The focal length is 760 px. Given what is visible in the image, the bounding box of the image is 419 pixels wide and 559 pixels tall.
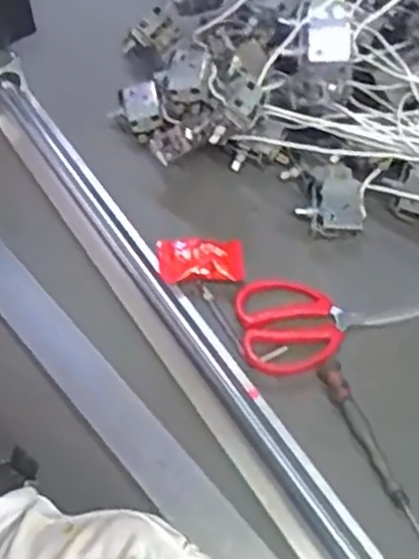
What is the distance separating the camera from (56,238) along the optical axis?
2.033ft

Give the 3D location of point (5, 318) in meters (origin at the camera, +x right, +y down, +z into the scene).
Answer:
(-0.158, 0.030, 0.580)

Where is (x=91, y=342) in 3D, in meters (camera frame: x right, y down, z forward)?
(-0.089, 0.048, 0.570)

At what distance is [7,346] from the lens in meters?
0.57

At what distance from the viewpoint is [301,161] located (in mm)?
647

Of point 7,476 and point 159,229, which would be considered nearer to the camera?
point 7,476

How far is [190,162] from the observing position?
2.180 feet

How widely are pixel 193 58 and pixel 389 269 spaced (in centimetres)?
23.9

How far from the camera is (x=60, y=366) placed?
0.56 meters

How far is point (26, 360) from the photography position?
562mm

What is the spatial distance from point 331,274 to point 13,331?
252 mm

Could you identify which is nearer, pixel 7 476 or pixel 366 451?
pixel 7 476

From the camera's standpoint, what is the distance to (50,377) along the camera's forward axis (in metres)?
0.55

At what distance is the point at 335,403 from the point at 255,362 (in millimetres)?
63

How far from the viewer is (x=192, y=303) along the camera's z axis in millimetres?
589

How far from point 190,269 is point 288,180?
0.418ft

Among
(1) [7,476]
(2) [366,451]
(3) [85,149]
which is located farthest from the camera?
(3) [85,149]

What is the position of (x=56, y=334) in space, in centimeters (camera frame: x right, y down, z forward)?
(-11.6, 4.2, 57.2)

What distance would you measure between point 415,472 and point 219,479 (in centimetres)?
13.4

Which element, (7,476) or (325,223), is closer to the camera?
(7,476)

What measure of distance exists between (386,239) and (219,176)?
0.494 feet

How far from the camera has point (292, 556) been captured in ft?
1.61

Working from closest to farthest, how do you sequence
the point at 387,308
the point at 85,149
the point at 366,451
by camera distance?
the point at 366,451
the point at 387,308
the point at 85,149
